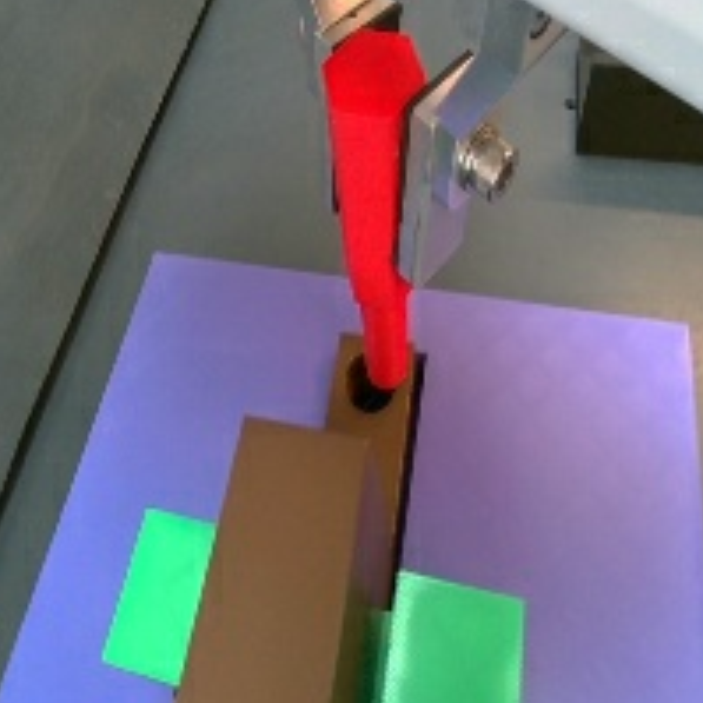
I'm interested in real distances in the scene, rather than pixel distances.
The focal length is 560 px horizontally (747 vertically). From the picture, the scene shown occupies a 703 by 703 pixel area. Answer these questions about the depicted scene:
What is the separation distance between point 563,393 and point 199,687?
15.0 cm

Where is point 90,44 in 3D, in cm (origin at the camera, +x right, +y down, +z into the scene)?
(-16.7, -14.7, 34.6)

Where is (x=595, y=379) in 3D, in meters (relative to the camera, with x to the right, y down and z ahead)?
(0.091, 0.008, 0.206)

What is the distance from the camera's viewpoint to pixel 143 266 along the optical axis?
1.079 ft

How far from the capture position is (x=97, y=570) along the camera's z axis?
0.20 metres

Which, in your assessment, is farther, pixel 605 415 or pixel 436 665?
pixel 605 415

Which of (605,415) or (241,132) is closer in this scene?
(605,415)

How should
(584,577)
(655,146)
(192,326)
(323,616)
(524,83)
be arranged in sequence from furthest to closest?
(524,83) → (655,146) → (192,326) → (584,577) → (323,616)

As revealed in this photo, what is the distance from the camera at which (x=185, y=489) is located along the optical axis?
8.32 inches

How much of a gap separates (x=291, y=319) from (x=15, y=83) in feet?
0.70

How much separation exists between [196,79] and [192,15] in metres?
0.04

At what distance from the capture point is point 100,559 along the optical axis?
20.5 centimetres

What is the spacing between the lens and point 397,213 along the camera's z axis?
5.20 inches

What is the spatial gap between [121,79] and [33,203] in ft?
0.30

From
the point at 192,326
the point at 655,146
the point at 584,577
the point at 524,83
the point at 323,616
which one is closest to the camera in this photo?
the point at 323,616

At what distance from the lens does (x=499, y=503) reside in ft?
0.64

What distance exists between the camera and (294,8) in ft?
1.33

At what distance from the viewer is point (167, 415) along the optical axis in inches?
8.84

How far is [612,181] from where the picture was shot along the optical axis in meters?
0.31

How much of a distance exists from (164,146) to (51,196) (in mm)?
79

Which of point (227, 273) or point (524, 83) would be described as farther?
point (524, 83)

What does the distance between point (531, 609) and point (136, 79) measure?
13.32 inches

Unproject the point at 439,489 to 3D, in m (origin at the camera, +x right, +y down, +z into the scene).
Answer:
(0.031, 0.037, 0.199)
